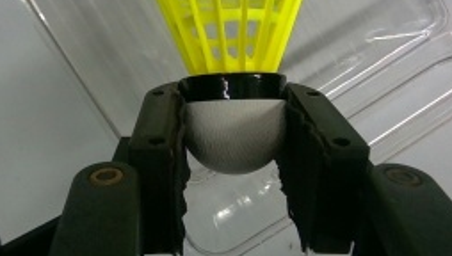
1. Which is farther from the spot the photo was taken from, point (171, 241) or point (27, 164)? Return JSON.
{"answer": "point (27, 164)"}
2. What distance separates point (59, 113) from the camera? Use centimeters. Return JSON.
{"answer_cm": 16.7}
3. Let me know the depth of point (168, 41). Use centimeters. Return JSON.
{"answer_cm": 17.1}
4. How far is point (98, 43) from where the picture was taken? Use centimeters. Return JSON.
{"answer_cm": 16.5}
